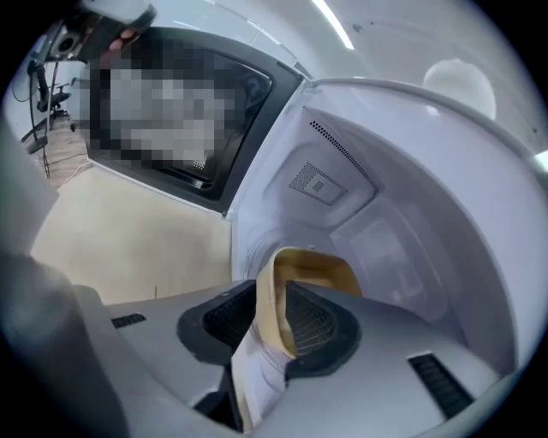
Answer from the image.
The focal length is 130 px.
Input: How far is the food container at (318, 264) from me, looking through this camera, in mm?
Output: ~206 millimetres
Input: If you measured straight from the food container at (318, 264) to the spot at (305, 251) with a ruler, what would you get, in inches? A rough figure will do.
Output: ~2 inches
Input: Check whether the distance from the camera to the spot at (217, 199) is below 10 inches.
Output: yes
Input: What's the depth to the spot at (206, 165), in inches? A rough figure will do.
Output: ~7 inches
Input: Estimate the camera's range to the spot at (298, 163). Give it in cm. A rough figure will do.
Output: ~18 centimetres
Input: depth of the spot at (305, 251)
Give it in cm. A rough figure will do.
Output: ~18 centimetres
